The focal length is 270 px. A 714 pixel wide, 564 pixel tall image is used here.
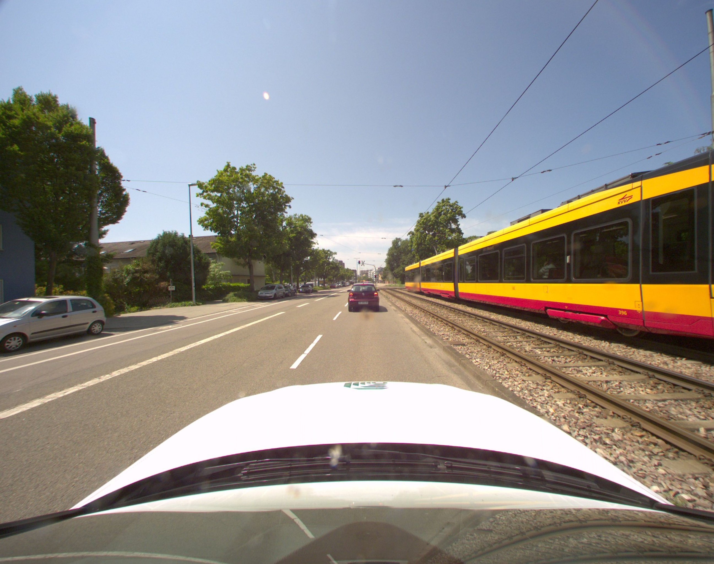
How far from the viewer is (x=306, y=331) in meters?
8.29

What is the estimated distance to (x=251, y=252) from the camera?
30995 millimetres

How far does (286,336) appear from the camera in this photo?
7.65 metres

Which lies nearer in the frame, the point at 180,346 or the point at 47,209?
the point at 180,346

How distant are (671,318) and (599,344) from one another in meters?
1.45

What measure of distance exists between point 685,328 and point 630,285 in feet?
3.68

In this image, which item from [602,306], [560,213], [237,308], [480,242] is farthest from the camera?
[237,308]

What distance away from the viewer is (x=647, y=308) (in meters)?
5.05

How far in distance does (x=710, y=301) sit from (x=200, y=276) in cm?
3015

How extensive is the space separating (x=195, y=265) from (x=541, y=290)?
2676 cm

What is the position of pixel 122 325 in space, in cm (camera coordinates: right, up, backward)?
(-1112, -208, -1241)

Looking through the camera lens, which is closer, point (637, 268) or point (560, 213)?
point (637, 268)

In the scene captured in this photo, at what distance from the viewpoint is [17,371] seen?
547cm

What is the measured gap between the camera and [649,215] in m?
4.97

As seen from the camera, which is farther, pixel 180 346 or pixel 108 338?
pixel 108 338

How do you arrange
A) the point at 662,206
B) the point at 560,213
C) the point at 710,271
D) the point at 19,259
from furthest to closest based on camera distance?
the point at 19,259 > the point at 560,213 > the point at 662,206 > the point at 710,271

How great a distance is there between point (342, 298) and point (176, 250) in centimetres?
1532

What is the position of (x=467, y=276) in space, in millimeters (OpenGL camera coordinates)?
(5536, 180, -14091)

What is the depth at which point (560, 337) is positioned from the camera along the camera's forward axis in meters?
6.67

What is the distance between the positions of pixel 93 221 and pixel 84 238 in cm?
125

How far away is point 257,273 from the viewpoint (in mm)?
48687

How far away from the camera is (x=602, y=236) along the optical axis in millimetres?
8449

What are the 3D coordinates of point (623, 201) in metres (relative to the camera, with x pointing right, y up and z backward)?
(5.37, 1.60, -5.49)
